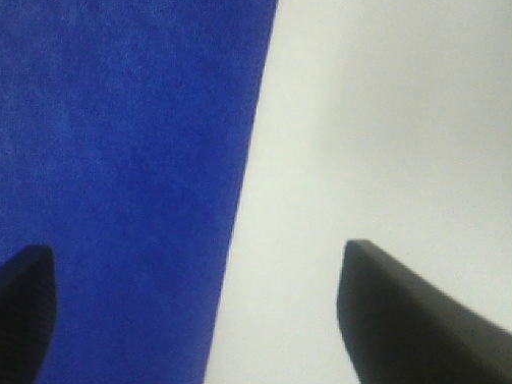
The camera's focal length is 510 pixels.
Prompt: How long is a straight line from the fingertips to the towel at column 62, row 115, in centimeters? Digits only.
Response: 21.7

